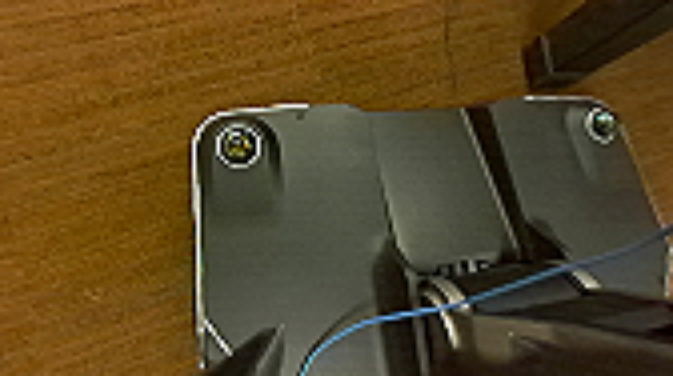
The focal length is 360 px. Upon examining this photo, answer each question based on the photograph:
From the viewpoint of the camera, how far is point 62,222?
2.098 feet

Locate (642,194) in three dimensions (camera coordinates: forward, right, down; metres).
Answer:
(0.559, 0.473, 0.009)

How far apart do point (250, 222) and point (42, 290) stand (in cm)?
46.1

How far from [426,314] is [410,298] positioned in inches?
1.66

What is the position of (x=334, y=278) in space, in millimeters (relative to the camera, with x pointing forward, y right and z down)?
(421, -2, 104)

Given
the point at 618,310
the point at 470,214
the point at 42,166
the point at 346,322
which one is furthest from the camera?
the point at 42,166

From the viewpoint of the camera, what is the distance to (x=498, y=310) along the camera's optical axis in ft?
1.104

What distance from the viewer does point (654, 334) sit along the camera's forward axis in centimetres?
23.9

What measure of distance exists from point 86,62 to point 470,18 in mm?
802

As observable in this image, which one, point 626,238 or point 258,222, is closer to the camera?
point 258,222

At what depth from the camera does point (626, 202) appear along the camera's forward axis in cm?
54.8

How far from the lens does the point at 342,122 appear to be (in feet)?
1.615

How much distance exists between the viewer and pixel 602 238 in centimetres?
52.5

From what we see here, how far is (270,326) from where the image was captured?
15.36 inches

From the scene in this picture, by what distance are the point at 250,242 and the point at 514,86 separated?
54.5 centimetres

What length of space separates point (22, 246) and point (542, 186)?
85.9 cm

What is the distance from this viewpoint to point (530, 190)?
52.1 centimetres

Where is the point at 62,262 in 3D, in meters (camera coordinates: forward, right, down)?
(0.630, -0.476, 0.129)

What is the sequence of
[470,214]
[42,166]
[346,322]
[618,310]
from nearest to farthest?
[618,310] < [346,322] < [470,214] < [42,166]

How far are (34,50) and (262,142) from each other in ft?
1.907

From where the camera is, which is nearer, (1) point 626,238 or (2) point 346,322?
(2) point 346,322

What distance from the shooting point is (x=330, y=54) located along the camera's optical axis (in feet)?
2.594

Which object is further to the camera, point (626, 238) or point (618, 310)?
point (626, 238)
